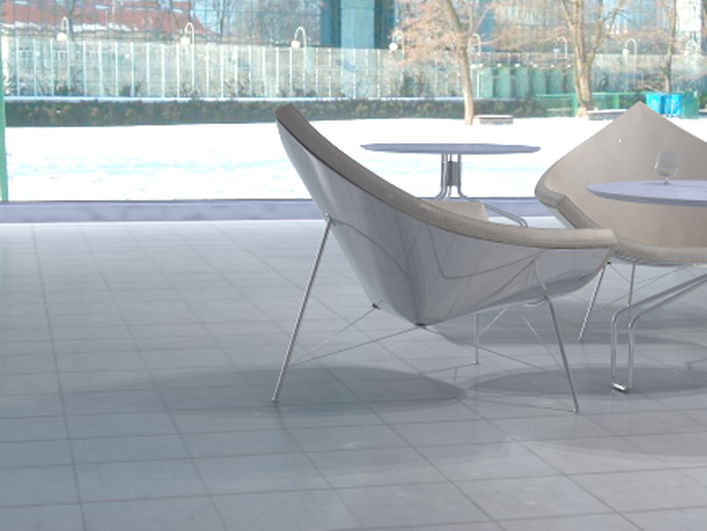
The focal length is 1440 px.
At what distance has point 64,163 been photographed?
9.94 m

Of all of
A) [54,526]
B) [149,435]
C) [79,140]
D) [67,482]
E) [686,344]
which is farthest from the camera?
[79,140]

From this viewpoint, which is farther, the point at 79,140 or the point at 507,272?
the point at 79,140

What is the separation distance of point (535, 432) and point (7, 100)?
714 cm

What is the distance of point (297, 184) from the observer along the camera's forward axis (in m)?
10.3

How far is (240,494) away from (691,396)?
1.47m

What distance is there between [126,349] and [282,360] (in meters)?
0.51

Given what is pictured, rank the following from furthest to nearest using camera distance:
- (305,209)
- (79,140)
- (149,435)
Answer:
1. (79,140)
2. (305,209)
3. (149,435)

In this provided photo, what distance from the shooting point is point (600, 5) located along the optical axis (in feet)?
35.1

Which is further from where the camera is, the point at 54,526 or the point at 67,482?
the point at 67,482

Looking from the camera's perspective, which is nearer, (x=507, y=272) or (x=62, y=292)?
(x=507, y=272)

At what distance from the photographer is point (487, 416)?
11.7 feet

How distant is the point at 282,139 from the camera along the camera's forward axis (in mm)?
3681

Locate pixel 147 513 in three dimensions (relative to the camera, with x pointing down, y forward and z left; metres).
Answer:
(0.47, 2.73, 0.39)

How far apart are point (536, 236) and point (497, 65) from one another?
734 cm

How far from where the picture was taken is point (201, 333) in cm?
471

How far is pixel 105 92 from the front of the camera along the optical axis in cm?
995

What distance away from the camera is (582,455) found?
3.19 metres

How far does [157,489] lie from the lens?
2896mm

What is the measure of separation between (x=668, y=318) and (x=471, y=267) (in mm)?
1861

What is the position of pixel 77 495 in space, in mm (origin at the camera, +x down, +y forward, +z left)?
(455, 2847, 544)

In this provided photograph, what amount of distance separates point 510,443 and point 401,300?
20.1 inches

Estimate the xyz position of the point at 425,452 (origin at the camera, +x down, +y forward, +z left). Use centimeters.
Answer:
(42, 321, -16)
